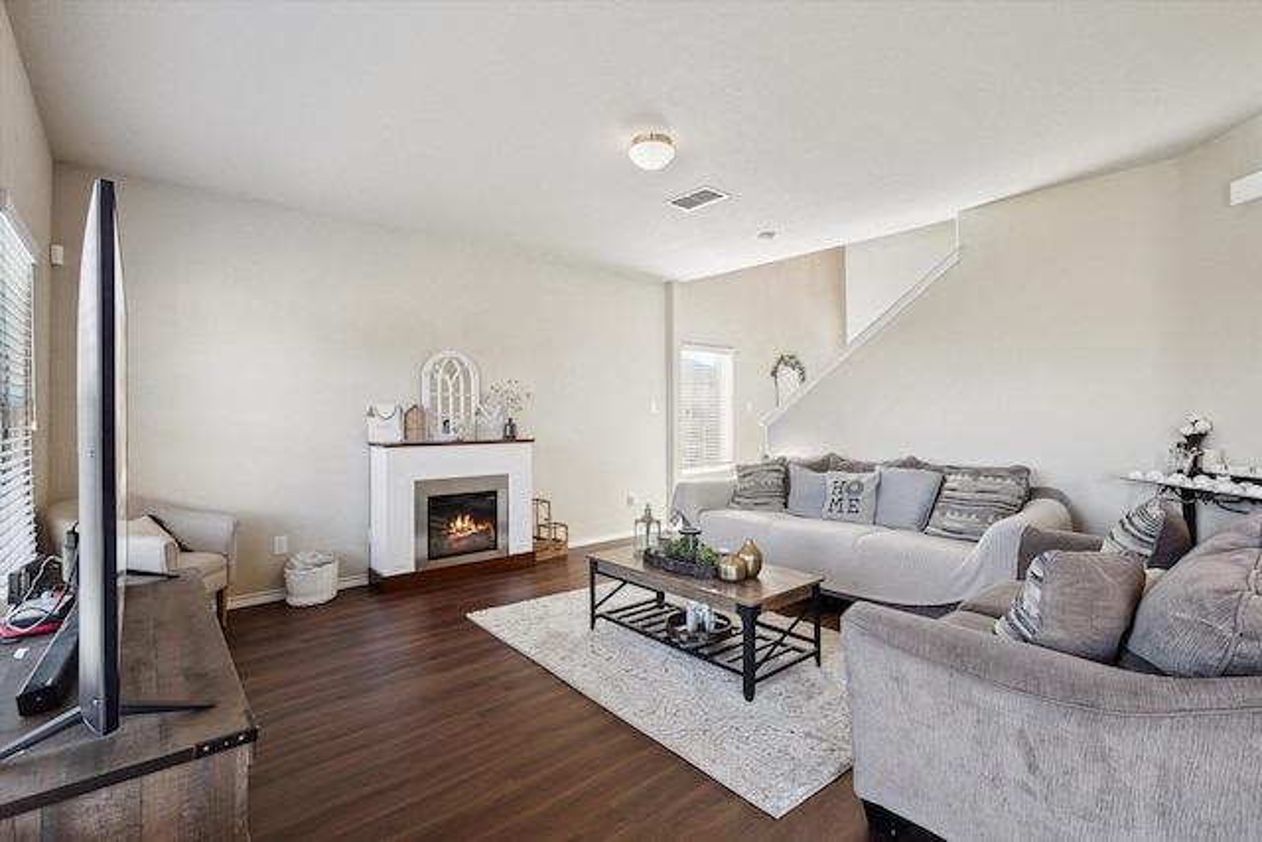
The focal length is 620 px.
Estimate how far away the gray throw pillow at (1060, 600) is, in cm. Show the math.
Endpoints: (1019, 584), (1135, 615)
Actual size ≈ 30.3 cm
Size in pixels = sqrt((1135 - 1019)^2 + (615 - 584)^2) = 120 px
Depth = focal length * actual size / size in pixels = 620 * 30.3 / 120 = 156.6 cm
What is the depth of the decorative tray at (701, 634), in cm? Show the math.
Endpoints: (665, 626), (734, 630)
Actual size ≈ 35.5 cm
Size in pixels = sqrt((734 - 665)^2 + (630 - 626)^2) = 69 px
Depth = focal length * actual size / size in pixels = 620 * 35.5 / 69 = 319.0 cm
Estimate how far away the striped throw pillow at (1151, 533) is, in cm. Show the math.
Endpoints: (1102, 545), (1191, 544)
Actual size ≈ 30.6 cm
Size in pixels = sqrt((1191 - 1102)^2 + (545 - 544)^2) = 89 px
Depth = focal length * actual size / size in pixels = 620 * 30.6 / 89 = 213.2 cm
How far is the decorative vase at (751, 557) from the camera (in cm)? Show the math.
Endpoints: (746, 539), (756, 578)
Actual size ≈ 19.6 cm
Size in pixels = sqrt((756 - 746)^2 + (578 - 539)^2) = 40 px
Depth = focal length * actual size / size in pixels = 620 * 19.6 / 40 = 303.8 cm
